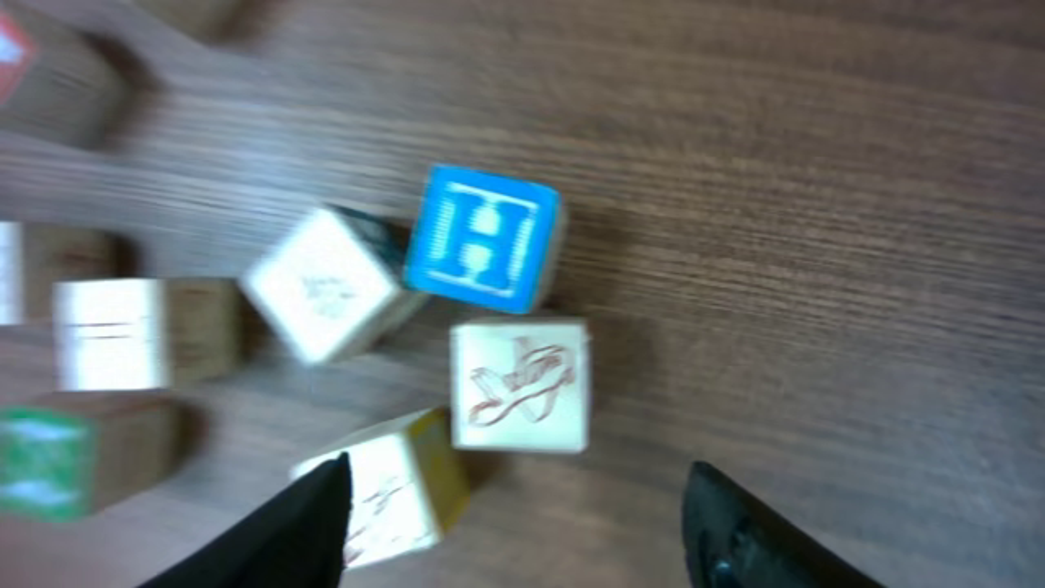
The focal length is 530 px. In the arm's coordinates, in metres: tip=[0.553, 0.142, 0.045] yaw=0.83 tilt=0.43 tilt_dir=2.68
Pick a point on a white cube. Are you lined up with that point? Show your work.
White cube: pixel (147, 332)
Going straight down, the gripper lands at: (534, 436)
Offset right in the image ≈ -0.106 m
Offset up in the image ≈ 0.022 m
Image right, in the arm's axes = (cos(yaw), sin(yaw)) = (cos(0.83), sin(0.83)) = (0.675, 0.738)
Image up, in the arm's axes = (-sin(yaw), cos(yaw)) = (-0.738, 0.675)
Move = offset right * image right + offset up * image up = -0.106 * (0.675, 0.738) + 0.022 * (-0.738, 0.675) = (-0.088, -0.063) m
Goal = tip + move = (0.553, 0.142) + (-0.088, -0.063) = (0.465, 0.079) m
Distance to move = sqrt((-0.088)^2 + (-0.063)^2) = 0.108 m
Lined up (within 0.02 m)? 0.108 >= 0.02, so no
